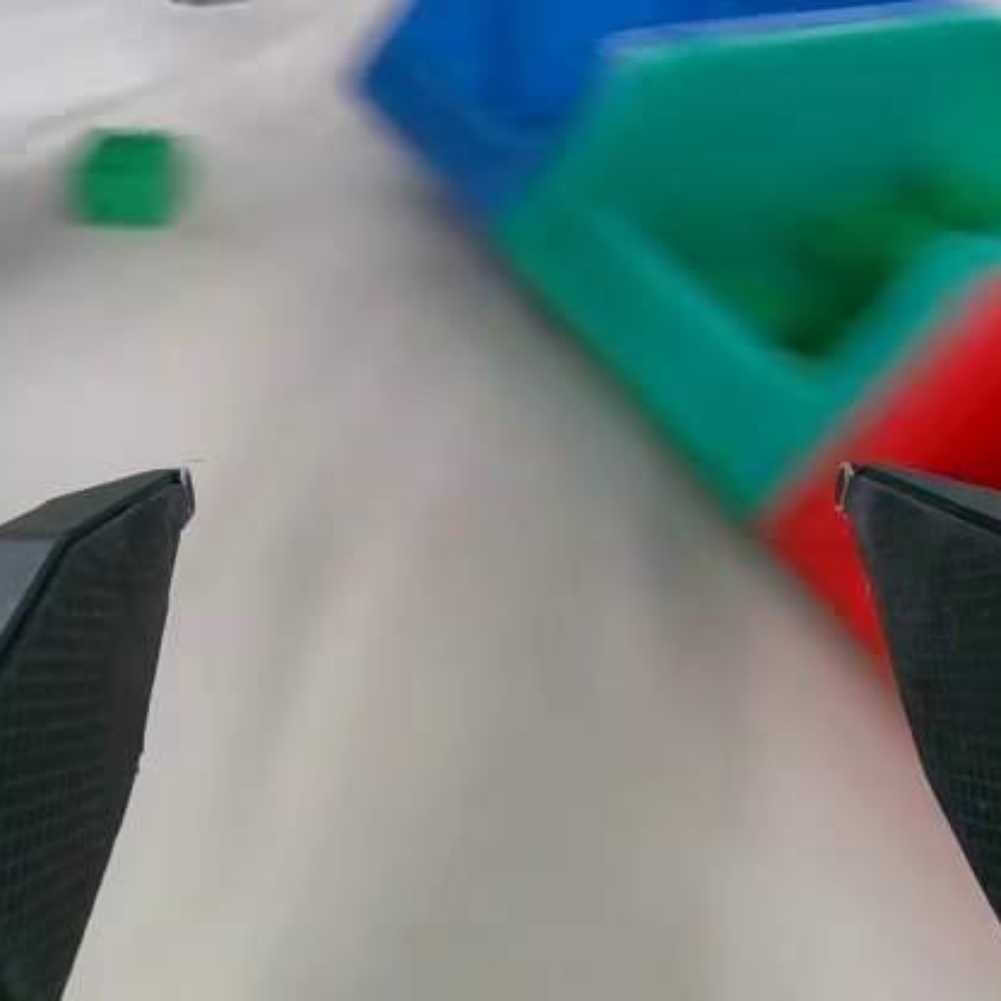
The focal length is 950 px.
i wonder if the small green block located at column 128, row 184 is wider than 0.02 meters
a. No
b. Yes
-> b
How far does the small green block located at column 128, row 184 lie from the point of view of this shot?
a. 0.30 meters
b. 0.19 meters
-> a
